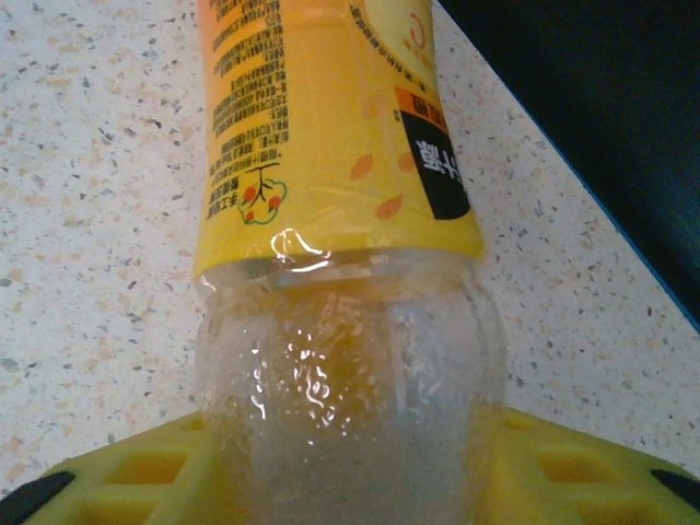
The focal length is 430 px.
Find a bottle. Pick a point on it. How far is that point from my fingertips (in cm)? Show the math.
Where the fingertips would meet: pixel (357, 425), depth: about 9.3 cm
Bottle: pixel (351, 341), depth: about 6.4 cm
Forward = object depth - fingertip depth = 6.4 - 9.3 = -2.9 cm
Right of the fingertips: about -0.1 cm
Down from the fingertips: about -2.3 cm
Straight-line distance = sqrt(forward^2 + right^2 + down^2) = sqrt((-2.9)^2 + (-0.1)^2 + (-2.3)^2) = 3.7 cm
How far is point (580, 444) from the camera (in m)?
0.07
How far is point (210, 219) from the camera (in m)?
0.08
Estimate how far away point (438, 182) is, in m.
0.08
